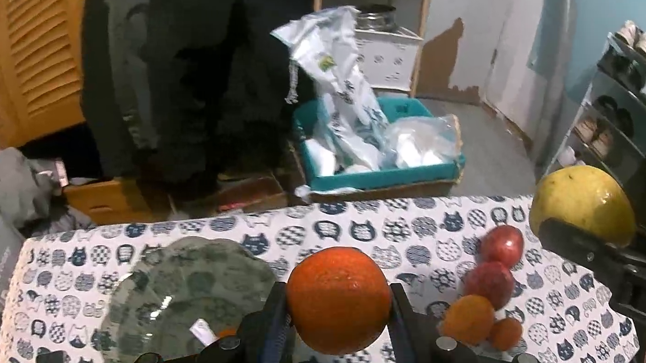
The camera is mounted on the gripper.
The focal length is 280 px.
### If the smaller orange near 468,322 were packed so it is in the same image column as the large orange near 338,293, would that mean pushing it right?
no

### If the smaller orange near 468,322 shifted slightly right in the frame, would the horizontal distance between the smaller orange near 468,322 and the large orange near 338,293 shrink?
no

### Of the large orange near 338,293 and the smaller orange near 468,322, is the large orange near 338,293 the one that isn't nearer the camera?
no

